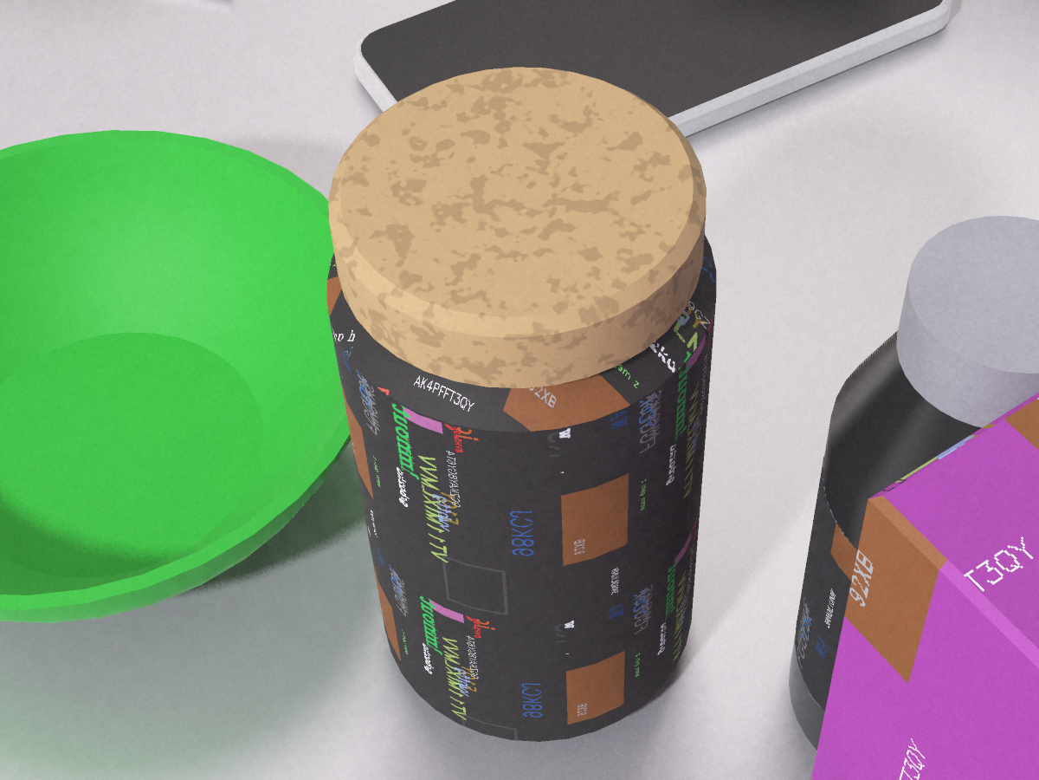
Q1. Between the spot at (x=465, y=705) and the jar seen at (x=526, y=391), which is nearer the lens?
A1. The jar seen at (x=526, y=391).

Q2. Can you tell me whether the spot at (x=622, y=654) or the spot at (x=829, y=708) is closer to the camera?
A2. The spot at (x=829, y=708).

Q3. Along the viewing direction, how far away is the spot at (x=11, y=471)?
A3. Roughly 0.374 meters.

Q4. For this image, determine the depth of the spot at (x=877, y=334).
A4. Roughly 0.395 meters.

